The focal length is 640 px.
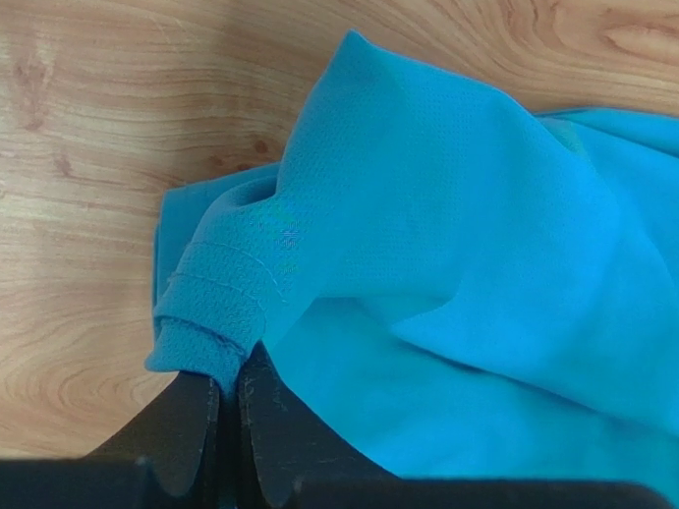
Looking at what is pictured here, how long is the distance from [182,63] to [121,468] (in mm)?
231

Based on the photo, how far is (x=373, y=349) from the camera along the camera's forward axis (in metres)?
0.27

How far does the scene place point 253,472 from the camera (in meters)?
0.07

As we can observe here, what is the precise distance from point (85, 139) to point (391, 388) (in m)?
0.16

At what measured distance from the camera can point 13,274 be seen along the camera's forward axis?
0.778 ft

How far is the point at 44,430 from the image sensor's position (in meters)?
0.26

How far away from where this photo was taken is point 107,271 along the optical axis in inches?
9.82

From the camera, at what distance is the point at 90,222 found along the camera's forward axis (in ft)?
0.80

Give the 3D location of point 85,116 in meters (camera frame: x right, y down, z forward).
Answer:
(-0.097, -0.053, 0.233)

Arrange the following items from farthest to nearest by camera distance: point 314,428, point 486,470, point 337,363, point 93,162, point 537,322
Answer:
1. point 486,470
2. point 537,322
3. point 337,363
4. point 93,162
5. point 314,428

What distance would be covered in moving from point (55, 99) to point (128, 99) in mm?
27

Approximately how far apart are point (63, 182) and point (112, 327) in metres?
0.06

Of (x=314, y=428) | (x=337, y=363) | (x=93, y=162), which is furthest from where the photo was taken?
(x=337, y=363)

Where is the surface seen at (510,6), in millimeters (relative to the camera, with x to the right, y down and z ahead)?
(69, -103, 280)

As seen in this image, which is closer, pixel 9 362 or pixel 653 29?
pixel 9 362

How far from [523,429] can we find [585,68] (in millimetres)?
166

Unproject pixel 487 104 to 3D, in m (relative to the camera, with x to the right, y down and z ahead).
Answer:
(0.053, -0.055, 0.244)

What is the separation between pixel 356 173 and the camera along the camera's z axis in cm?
17.2

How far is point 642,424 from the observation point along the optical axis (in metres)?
0.33

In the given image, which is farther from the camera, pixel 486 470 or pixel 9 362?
pixel 486 470

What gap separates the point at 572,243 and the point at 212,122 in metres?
0.16

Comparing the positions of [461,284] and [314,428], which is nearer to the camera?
[314,428]

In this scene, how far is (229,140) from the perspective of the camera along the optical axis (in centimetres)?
25.4
